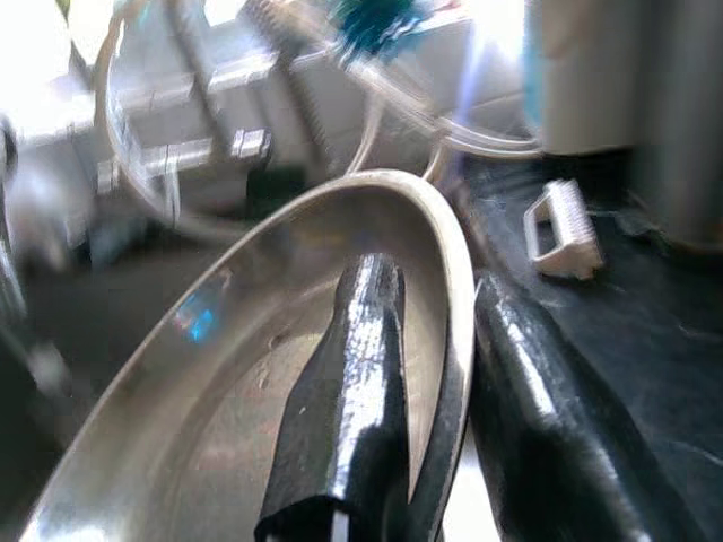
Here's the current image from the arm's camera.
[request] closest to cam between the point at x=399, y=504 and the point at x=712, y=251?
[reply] the point at x=399, y=504
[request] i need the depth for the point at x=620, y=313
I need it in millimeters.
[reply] 226 millimeters
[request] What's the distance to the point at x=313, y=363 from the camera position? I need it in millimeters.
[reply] 70 millimeters
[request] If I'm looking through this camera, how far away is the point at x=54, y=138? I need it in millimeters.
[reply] 451 millimeters
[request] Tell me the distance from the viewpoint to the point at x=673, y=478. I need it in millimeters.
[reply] 158 millimeters
